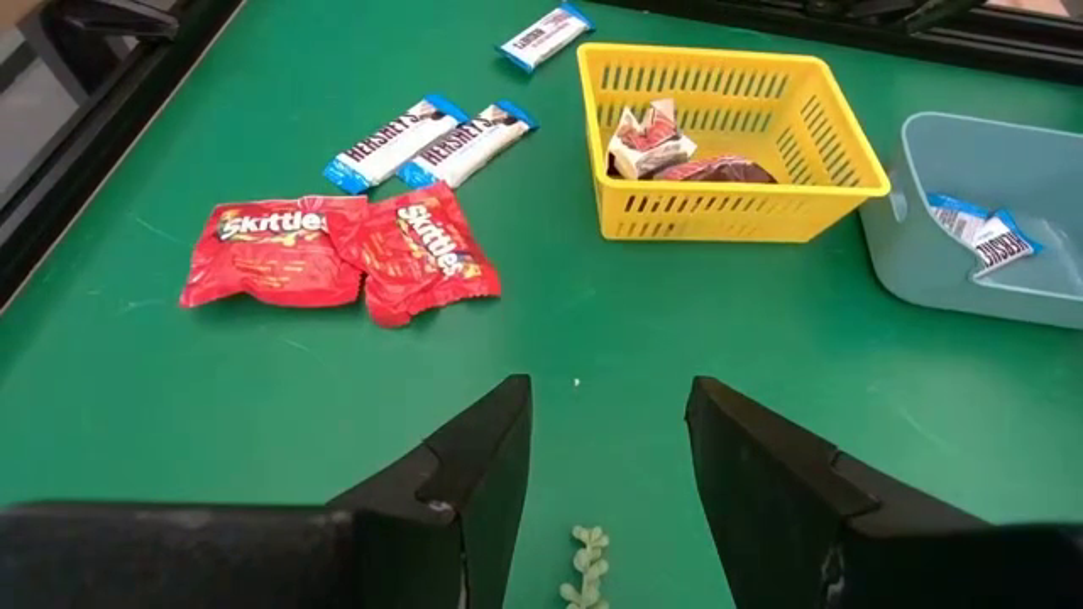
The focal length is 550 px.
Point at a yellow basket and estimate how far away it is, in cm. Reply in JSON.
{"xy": [762, 102], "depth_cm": 34.3}
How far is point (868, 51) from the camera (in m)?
0.437
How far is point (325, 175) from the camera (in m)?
0.308
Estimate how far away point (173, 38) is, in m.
0.338
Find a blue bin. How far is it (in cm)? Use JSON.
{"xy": [1006, 166], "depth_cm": 32.4}
